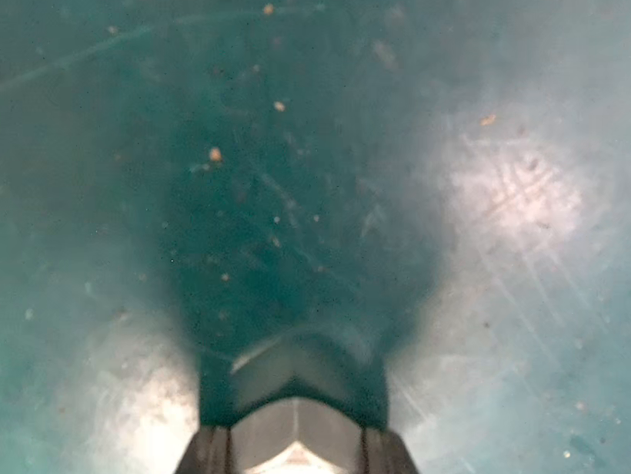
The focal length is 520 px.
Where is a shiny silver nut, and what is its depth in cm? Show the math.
Position in the image: (296, 428)
Edges: (231, 438), (361, 437)
Apparent size = sqrt((361 - 231)^2 + (438 - 437)^2) = 130 px
True size ≈ 2.2 cm
Distance = focal length * true size / apparent size = 520 * 2.2 / 130 = 8.8 cm
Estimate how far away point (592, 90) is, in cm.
7.7
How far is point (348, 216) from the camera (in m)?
0.082
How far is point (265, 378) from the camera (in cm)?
9.1
